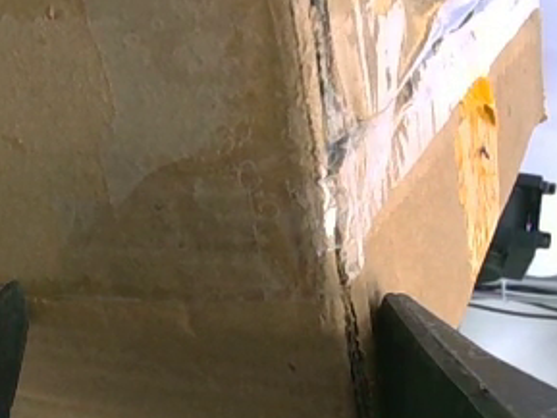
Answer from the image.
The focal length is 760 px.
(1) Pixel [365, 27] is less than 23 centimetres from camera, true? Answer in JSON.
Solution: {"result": true}
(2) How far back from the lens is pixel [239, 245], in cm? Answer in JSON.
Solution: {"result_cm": 12.5}
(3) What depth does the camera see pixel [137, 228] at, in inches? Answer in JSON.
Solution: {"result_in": 5.2}
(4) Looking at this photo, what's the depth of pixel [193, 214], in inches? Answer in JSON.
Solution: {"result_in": 5.0}
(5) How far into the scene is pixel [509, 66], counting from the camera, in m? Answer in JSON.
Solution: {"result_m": 0.263}
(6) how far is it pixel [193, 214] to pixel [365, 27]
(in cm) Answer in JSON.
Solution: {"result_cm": 4.4}
